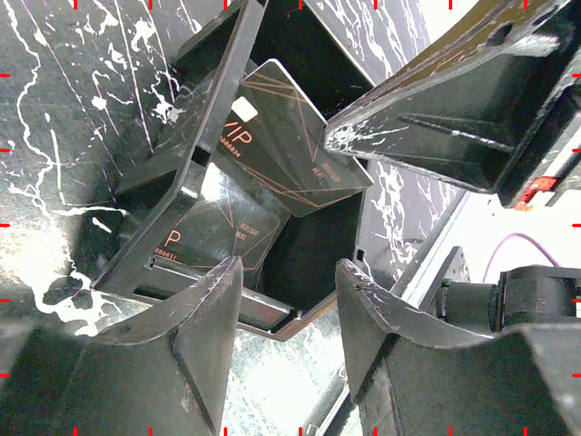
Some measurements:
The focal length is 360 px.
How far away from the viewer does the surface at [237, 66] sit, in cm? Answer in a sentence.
Judging by eye, the surface at [237, 66] is 15.2 cm from the camera.

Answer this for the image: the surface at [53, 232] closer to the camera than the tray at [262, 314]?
yes

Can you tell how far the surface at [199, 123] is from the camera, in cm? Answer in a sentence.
The image puts the surface at [199, 123] at a depth of 14.1 cm.

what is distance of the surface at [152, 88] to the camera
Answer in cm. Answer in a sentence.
The camera is separated from the surface at [152, 88] by 20.8 cm.

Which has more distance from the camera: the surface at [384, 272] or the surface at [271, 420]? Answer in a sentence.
Of the surface at [271, 420] and the surface at [384, 272], the one sitting further away is the surface at [384, 272].

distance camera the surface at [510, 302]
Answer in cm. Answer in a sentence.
From the lens, the surface at [510, 302] is about 37.1 cm away.

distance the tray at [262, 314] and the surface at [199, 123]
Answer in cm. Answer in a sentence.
In the real scene, the tray at [262, 314] and the surface at [199, 123] are separated by 10.8 cm, point to point.

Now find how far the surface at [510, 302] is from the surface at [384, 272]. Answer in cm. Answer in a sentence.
The surface at [384, 272] and the surface at [510, 302] sit about 13.7 cm from each other.

